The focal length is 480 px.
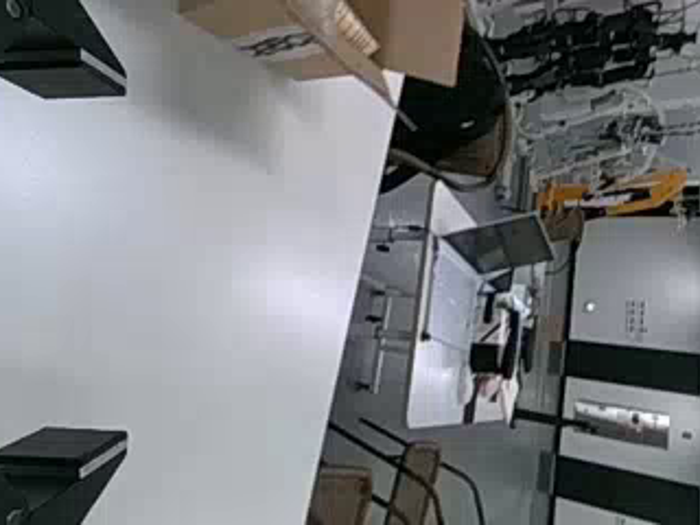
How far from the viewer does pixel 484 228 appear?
112.7 centimetres

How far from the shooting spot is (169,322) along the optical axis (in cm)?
36.7

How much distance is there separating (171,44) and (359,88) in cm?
29.4

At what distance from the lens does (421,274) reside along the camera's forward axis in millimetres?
1118

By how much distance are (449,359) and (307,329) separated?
2.774 feet

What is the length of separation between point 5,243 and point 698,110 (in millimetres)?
6844

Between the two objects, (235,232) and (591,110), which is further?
(591,110)

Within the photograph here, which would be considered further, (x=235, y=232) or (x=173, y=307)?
(x=235, y=232)

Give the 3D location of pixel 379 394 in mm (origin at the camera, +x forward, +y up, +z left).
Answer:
(2512, -700, -155)

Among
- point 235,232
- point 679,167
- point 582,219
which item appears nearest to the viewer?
point 235,232

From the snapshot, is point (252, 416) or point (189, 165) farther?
point (252, 416)

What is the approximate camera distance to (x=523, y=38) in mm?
2813

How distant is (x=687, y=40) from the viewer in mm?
2525

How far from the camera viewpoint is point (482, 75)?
4.544 feet

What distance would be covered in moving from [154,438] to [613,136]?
13.537 ft

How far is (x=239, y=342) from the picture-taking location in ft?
1.42

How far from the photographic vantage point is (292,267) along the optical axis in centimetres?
49.5

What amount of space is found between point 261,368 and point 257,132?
0.23 meters

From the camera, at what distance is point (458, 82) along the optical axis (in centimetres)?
138.4

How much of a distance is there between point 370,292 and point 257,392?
1909 millimetres

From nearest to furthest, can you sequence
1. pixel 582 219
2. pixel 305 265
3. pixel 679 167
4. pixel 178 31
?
1. pixel 178 31
2. pixel 305 265
3. pixel 582 219
4. pixel 679 167

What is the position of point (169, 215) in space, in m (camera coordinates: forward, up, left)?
(0.363, 0.036, 0.138)

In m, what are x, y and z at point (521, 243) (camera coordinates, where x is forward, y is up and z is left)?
(1.211, 0.047, -0.438)
